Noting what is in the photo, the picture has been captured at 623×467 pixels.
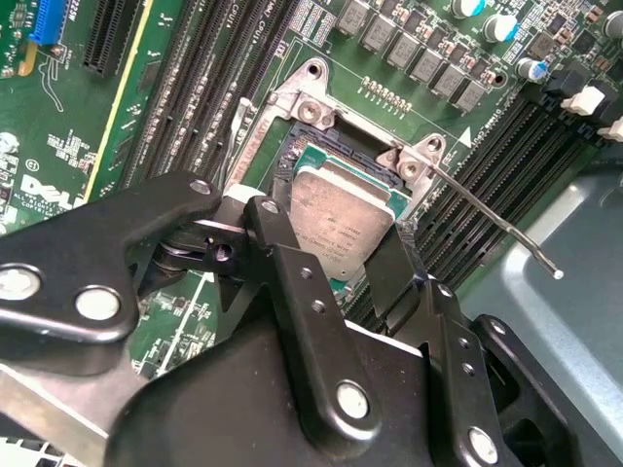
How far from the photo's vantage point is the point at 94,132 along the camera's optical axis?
15.0 cm

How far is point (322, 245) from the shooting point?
0.152 metres

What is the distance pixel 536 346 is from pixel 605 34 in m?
0.118

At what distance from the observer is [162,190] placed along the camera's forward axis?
0.319 feet

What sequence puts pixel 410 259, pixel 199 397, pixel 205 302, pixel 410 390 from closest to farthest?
pixel 199 397
pixel 410 390
pixel 410 259
pixel 205 302

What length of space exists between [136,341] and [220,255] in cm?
12.8

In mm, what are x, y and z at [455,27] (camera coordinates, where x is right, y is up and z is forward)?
(51, 72, 135)

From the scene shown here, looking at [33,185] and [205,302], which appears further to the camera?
[205,302]

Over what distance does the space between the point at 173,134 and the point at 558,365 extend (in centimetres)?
16.7

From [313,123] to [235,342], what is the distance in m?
0.097

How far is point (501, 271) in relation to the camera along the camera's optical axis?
18.1 cm

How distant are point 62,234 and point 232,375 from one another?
4.0 cm

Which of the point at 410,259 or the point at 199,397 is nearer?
the point at 199,397

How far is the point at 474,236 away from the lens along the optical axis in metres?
0.176

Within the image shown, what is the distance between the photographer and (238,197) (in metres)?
0.123

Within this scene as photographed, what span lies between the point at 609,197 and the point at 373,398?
14.7 centimetres

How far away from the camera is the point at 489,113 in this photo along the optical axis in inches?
5.92

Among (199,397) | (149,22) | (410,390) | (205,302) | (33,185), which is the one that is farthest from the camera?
(205,302)

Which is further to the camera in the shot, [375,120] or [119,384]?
[375,120]

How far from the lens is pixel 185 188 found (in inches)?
4.07

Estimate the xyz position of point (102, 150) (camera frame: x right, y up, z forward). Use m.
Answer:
(-0.065, 0.025, 0.120)

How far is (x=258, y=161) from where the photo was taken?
0.510 feet

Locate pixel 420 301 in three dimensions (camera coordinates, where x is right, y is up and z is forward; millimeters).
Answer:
(34, -22, 120)
